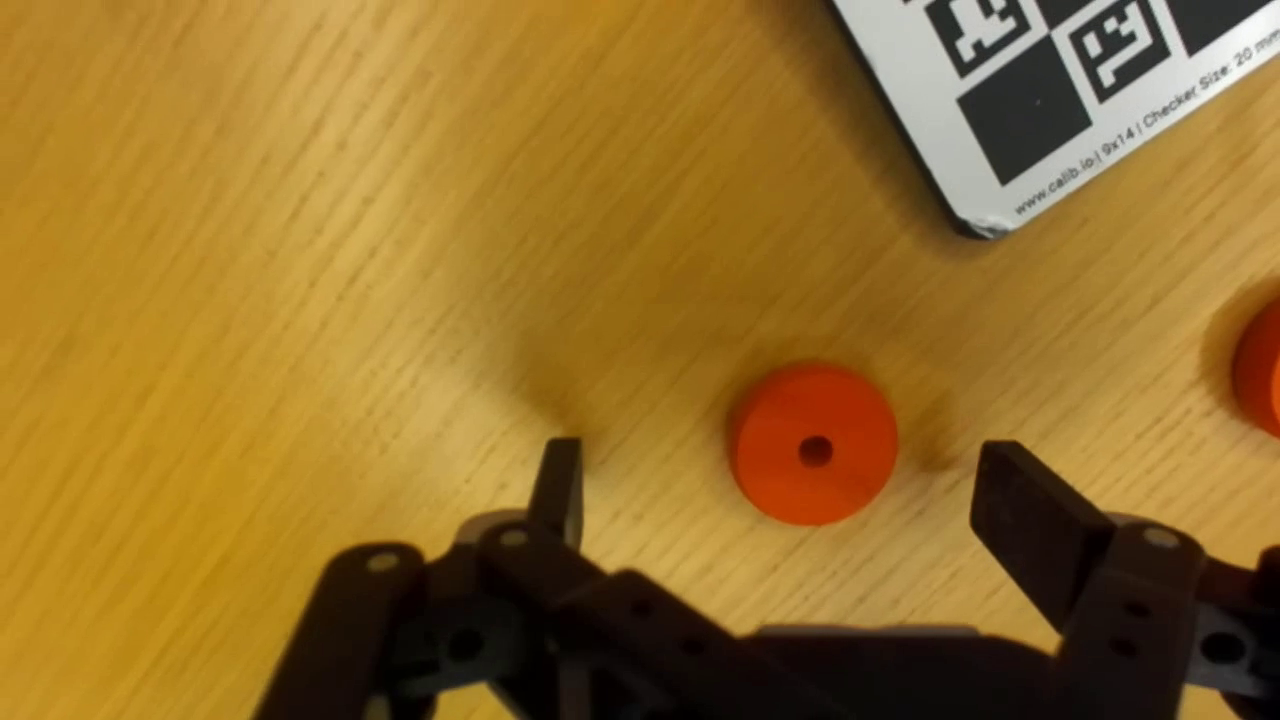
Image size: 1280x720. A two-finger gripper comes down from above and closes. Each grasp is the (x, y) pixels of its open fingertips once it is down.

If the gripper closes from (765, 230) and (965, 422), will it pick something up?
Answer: No

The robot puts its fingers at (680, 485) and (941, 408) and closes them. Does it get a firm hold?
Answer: Yes

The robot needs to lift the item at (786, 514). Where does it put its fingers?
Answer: [[692, 500], [927, 370]]

